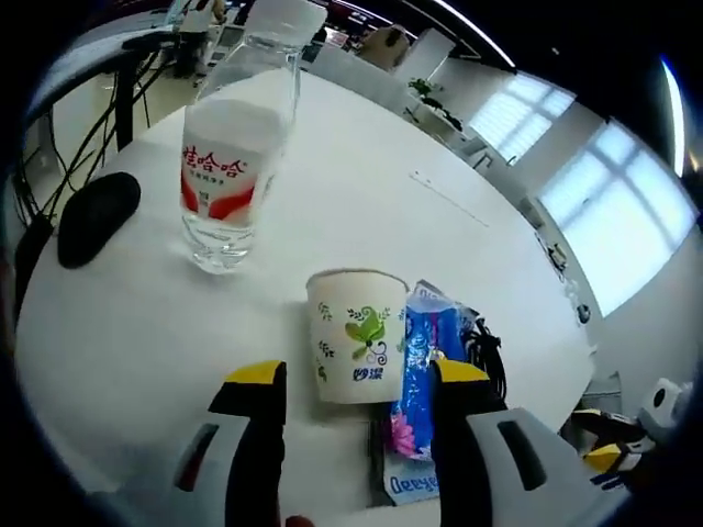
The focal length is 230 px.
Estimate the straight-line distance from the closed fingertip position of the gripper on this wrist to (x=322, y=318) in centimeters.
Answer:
2.7

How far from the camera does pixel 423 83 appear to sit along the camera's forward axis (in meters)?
2.739

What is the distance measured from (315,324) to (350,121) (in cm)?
51.9

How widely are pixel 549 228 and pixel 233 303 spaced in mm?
2998

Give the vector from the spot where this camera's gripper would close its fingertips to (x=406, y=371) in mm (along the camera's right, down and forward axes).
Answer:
(40, 33, 36)

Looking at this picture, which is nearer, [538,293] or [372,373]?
[372,373]

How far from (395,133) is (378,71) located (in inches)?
19.99

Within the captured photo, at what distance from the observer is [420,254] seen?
11.83 inches

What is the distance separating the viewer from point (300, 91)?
0.476 m

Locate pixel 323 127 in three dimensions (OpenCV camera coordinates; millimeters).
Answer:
(-67, -258, 391)

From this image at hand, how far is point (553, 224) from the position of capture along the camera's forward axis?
1.966m

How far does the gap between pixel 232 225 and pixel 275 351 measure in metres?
0.089

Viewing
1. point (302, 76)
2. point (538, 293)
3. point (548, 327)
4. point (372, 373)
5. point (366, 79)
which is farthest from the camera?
point (366, 79)

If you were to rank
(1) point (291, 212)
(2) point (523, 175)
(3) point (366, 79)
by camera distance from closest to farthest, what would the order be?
1. (1) point (291, 212)
2. (3) point (366, 79)
3. (2) point (523, 175)

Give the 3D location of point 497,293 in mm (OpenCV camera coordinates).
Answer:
(254, 58, 368)

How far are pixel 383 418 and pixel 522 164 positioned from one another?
359.3 centimetres

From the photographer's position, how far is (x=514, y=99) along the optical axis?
261.7 centimetres

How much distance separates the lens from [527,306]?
432 millimetres

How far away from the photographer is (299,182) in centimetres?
26.0

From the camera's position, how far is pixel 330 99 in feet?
1.777

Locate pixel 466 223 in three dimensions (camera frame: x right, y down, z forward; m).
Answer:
(0.239, -0.085, 0.470)

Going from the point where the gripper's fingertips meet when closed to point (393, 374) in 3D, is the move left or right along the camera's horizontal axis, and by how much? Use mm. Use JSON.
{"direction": "right", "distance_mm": 23}

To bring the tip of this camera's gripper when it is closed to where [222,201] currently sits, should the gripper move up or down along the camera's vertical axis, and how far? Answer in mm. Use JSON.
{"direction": "up", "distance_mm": 80}

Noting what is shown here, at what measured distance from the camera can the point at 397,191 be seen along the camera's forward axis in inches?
14.70

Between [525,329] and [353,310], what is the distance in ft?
1.406

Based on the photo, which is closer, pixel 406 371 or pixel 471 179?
pixel 406 371

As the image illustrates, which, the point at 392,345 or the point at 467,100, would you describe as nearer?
the point at 392,345
